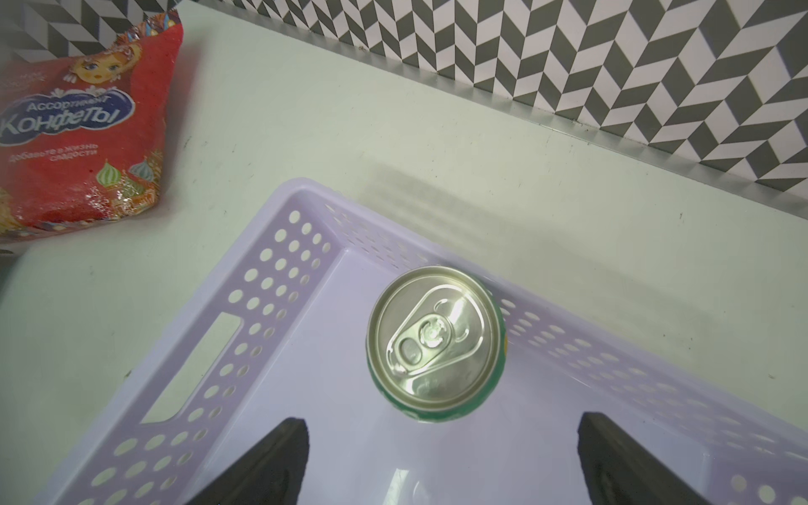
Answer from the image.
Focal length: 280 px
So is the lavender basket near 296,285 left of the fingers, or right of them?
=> For the lavender basket near 296,285, it's left.
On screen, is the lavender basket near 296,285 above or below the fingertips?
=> In the picture, the lavender basket near 296,285 is above the fingertips.
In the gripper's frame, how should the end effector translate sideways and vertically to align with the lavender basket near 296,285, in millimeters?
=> It's 106 mm left and 27 mm down.
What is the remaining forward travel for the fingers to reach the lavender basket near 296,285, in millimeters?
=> The lavender basket near 296,285 is 132 mm ahead.
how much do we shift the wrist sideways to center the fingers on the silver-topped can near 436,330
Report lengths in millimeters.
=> Roughly 3 mm right.
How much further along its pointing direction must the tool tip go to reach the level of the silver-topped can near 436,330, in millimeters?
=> Approximately 28 mm.
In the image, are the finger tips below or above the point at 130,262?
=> The finger tips appear below the point at 130,262 in the image.
